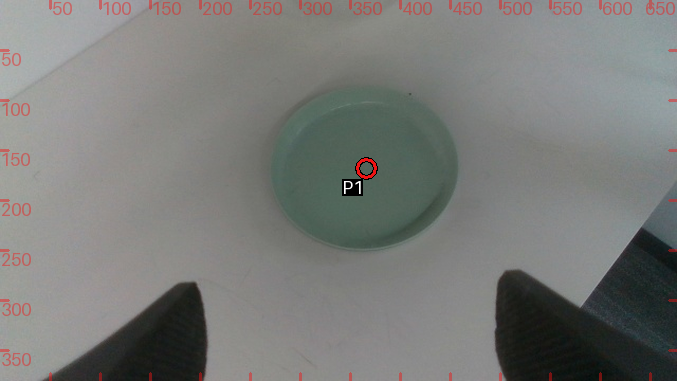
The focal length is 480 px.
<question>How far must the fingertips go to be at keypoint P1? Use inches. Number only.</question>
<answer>15.4</answer>
